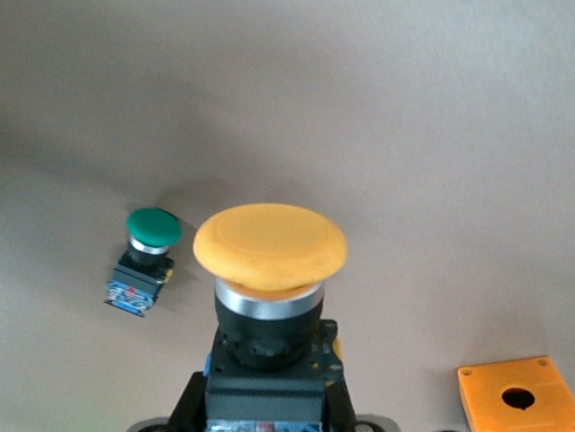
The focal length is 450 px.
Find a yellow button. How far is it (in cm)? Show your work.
Pixel: (267, 247)
Opposite edges: (193, 247), (346, 247)
Span in the image = 346 - 193 = 153 px
Real span: about 3.9 cm
Depth = focal length * real span / span in the image = 450 * 3.9 / 153 = 11.5 cm
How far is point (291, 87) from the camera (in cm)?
28.8
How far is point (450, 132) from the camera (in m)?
0.290
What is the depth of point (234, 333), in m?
0.120
